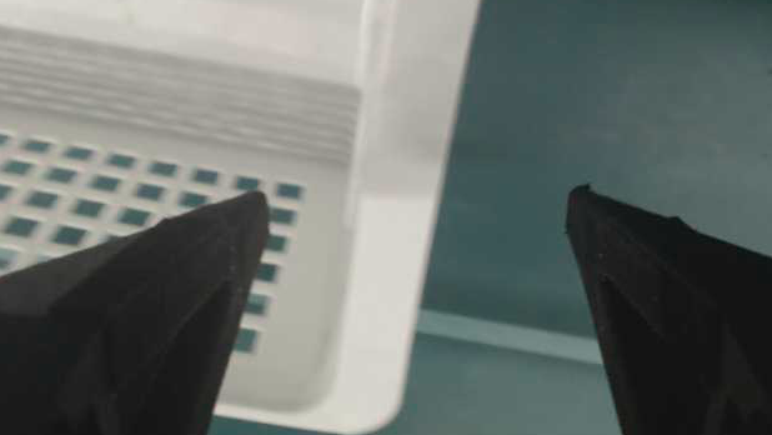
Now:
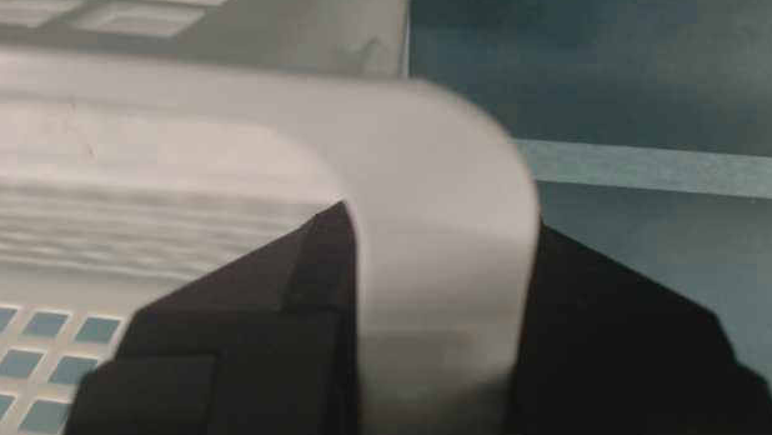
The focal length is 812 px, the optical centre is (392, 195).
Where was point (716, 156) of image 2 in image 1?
[507, 322]
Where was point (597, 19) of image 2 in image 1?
[444, 247]
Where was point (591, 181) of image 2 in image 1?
[437, 330]
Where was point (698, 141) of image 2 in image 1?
[497, 314]
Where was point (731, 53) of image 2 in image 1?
[514, 271]
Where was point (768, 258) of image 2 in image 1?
[536, 379]
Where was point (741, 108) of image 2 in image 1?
[520, 299]
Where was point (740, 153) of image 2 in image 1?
[519, 322]
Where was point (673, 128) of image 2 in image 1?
[484, 306]
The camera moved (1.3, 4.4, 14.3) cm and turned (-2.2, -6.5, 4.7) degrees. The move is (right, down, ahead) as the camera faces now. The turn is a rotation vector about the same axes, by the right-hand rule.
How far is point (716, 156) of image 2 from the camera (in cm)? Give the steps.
Same point in image 1: (507, 322)
Lens distortion: small
Without the rotation = (507, 322) rotated by (2.2, 6.5, -4.7) degrees = (611, 279)
Disparity in y = 279 - 156 = 123 px
Pixels from centre = 279 - 195 = 84 px
Depth = (focal length × move down - pixels from centre × move ahead) / disparity = (812 × 4.4 - 84 × 14.3) / 123 = (3572.8 - 1201.2) / 123 = 2371.6 / 123 = 19.3 cm
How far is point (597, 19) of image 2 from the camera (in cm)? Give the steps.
Same point in image 1: (444, 247)
Lens distortion: small
Without the rotation = (444, 247) rotated by (2.2, 6.5, -4.7) degrees = (540, 208)
Disparity in y = 208 - 19 = 189 px
Pixels from centre = 208 - 195 = 13 px
Depth = (focal length × move down - pixels from centre × move ahead) / disparity = (812 × 4.4 - 13 × 14.3) / 189 = (3572.8 - 185.9) / 189 = 3386.9 / 189 = 17.9 cm
